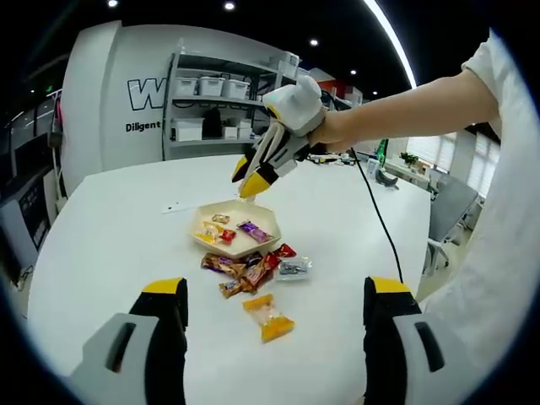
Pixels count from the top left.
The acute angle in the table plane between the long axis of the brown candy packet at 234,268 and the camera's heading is 79 degrees.
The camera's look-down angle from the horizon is 26 degrees.
